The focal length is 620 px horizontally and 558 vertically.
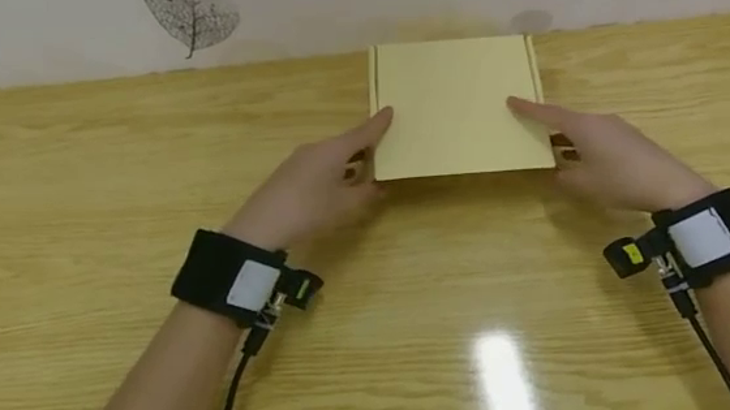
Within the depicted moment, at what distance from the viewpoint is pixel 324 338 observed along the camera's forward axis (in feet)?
1.633

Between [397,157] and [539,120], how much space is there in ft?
0.394

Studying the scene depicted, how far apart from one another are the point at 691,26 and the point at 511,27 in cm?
19.2

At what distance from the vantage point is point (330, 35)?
0.621 metres

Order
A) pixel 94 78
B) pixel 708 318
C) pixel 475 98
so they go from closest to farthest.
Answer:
1. pixel 708 318
2. pixel 475 98
3. pixel 94 78

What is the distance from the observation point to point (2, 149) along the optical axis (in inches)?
24.79

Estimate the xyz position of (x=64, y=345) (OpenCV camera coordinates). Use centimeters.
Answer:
(-23.1, 12.1, 52.6)

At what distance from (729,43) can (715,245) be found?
0.350 meters

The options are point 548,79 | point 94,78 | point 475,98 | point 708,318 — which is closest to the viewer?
point 708,318

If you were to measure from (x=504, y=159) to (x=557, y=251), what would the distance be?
0.100 meters

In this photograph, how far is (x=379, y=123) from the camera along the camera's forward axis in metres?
0.501

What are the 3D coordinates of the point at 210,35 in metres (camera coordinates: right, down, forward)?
(-0.145, -0.179, 0.613)

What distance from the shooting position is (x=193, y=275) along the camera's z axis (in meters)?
0.412

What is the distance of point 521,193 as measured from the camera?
0.530m

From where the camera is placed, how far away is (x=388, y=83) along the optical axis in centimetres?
54.5

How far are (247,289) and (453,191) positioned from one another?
0.221 meters

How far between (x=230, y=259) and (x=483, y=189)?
0.238m

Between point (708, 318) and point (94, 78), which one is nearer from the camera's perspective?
point (708, 318)

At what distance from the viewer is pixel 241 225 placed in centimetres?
43.5

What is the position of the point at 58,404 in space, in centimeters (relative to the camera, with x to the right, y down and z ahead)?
(-22.4, 16.4, 50.3)

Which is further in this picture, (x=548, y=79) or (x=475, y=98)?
(x=548, y=79)

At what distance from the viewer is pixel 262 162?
1.975 feet
